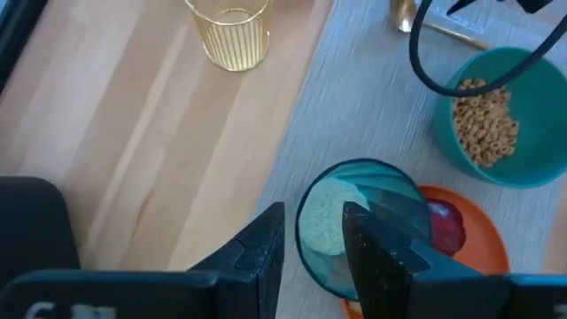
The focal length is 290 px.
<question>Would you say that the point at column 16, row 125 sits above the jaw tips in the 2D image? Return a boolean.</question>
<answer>True.</answer>
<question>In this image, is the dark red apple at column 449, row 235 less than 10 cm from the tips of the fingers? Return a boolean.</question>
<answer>False</answer>
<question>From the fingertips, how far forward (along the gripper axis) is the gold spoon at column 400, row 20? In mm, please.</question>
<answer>302 mm.</answer>
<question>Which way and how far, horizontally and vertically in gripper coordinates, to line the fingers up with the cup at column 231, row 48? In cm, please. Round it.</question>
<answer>Left: 7 cm, up: 7 cm.</answer>
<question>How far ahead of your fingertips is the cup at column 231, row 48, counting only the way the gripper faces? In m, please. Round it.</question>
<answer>0.22 m.</answer>
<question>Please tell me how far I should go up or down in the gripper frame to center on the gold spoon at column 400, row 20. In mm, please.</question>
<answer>Up: 101 mm.</answer>
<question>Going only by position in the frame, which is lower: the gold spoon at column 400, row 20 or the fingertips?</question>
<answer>The fingertips.</answer>
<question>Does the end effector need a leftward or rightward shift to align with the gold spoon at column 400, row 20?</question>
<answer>Right.</answer>
